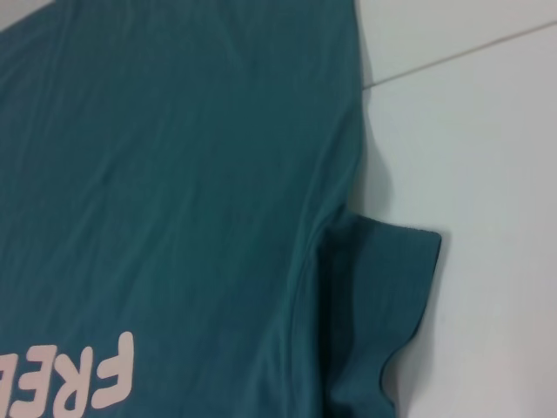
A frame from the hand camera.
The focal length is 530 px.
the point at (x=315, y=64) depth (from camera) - 41 cm
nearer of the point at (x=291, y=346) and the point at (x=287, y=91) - The point at (x=291, y=346)
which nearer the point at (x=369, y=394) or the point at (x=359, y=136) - The point at (x=369, y=394)
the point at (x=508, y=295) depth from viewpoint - 27 cm
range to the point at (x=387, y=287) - 30 cm
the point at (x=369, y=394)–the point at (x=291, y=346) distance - 5 cm
